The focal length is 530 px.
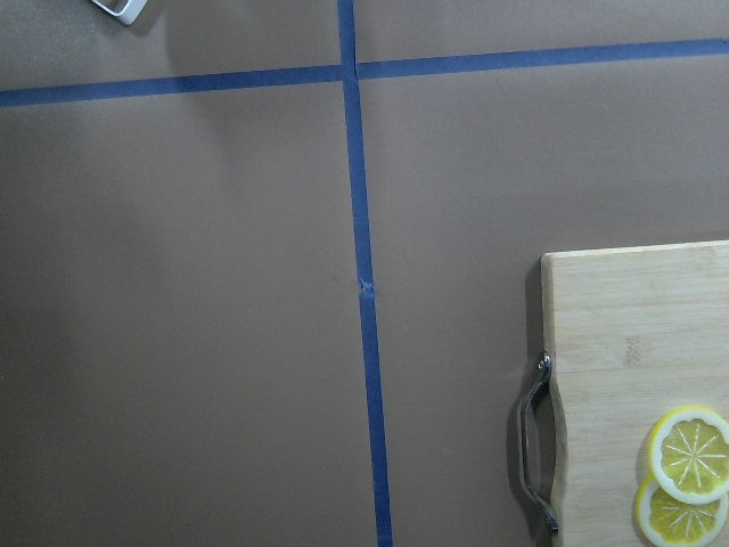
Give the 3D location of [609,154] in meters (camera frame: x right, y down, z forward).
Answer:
(0.155, -0.077, 0.334)

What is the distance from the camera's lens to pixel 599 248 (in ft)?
1.109

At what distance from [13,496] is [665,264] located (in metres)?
0.445

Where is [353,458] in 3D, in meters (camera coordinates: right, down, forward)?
(-0.007, 0.119, 0.348)

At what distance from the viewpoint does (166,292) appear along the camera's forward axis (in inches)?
13.37

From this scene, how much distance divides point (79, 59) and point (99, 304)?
15.4 centimetres

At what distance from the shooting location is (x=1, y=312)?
0.340 m

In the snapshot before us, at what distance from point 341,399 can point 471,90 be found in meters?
0.213

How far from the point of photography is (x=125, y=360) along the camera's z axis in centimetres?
34.3

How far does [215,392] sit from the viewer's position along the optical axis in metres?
0.344

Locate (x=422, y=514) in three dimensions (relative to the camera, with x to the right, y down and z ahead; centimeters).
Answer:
(3.8, 15.7, 35.0)

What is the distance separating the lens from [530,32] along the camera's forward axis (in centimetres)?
32.9

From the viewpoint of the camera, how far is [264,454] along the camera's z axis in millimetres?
347

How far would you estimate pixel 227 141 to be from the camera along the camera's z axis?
0.333 metres

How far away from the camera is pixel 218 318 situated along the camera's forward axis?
0.341 metres

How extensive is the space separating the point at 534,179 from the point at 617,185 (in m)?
0.053

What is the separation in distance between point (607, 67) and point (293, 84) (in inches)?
7.75

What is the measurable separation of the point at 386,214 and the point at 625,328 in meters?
0.164
